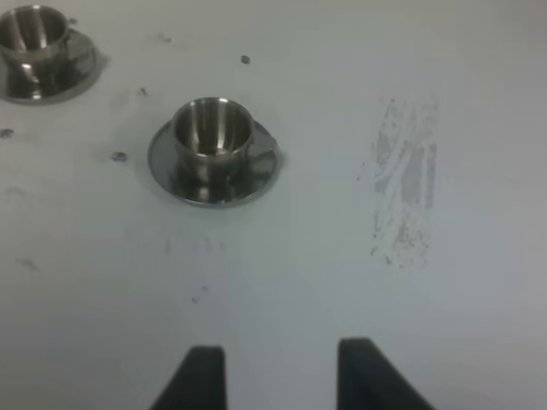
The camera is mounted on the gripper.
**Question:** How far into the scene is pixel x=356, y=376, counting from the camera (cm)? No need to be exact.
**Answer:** 10 cm

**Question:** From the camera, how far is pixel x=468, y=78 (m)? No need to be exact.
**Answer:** 0.56 m

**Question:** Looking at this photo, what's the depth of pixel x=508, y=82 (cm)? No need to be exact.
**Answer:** 56 cm

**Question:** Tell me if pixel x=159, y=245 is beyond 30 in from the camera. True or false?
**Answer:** False

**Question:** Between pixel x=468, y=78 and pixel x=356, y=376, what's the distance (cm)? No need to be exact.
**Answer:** 50 cm

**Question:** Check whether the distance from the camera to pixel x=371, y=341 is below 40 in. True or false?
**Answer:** True

